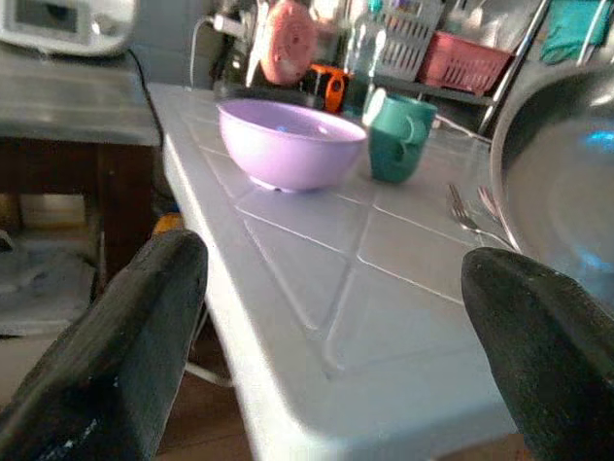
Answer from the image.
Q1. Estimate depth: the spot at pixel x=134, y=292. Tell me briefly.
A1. Depth: 68 millimetres.

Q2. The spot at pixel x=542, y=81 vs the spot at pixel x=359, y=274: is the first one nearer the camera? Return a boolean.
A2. True

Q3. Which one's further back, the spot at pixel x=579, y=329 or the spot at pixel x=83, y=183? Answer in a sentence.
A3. The more distant is the spot at pixel x=83, y=183.

